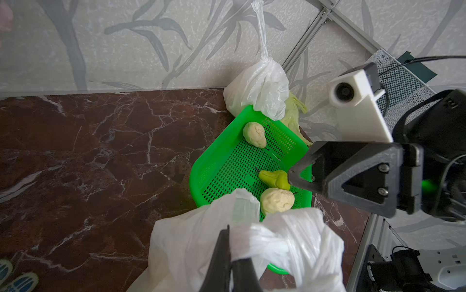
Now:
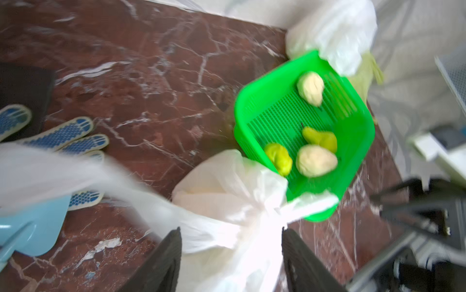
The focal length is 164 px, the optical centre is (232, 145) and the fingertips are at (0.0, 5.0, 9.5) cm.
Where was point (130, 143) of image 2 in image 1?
[70, 267]
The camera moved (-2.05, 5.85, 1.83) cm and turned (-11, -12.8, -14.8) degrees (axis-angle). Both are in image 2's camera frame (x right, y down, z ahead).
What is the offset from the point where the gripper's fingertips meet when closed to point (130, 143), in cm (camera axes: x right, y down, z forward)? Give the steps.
In image 1: (70, 267)
Lens distortion: small, but non-square pixels can throw off triangulation
Estimated depth ≈ 28.9 cm
Right of the camera = (x - centre x) × depth / focal length = (130 - 232) × 28.9 / 164 = -18.0 cm
Down from the camera = (y - centre y) × depth / focal length = (143 - 145) × 28.9 / 164 = -0.4 cm
Offset = (right, down, depth) - fingertips = (-18.0, -0.4, 28.9) - (0.0, 5.0, 9.5) = (-18.0, -5.4, 19.4) cm
Between the fingers? no
